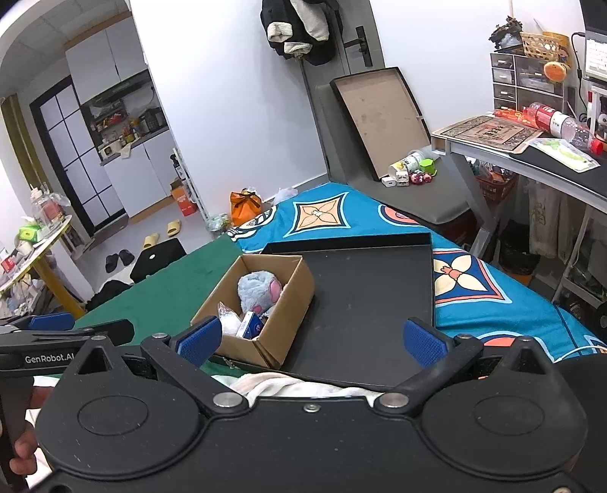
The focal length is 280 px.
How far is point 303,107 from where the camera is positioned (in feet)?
5.734

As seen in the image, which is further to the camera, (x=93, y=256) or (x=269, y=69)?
(x=93, y=256)

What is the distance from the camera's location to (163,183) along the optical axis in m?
2.561

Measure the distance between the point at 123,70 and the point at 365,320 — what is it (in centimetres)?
306.6

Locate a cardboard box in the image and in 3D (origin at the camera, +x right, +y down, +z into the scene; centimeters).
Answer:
(283, 334), at (-4.7, 13.8, 45.1)

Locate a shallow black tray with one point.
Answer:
(364, 300)

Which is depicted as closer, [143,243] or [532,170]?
[532,170]

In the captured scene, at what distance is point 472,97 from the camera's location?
2.547 ft

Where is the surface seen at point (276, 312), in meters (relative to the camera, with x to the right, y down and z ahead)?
(-0.056, 0.098, 0.440)

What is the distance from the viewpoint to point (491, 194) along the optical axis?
2.205 feet

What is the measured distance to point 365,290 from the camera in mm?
557

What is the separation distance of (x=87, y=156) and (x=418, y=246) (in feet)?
11.376

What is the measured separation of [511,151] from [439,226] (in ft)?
1.075

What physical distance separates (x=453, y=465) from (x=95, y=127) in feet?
11.594

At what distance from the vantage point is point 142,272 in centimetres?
130.1

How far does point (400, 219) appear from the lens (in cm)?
70.0

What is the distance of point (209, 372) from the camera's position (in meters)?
0.482

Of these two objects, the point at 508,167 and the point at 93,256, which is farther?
the point at 93,256

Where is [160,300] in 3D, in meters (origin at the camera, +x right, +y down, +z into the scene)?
(-0.431, 0.142, 0.715)

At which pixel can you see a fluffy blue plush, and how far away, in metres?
(258, 290), 0.528 metres
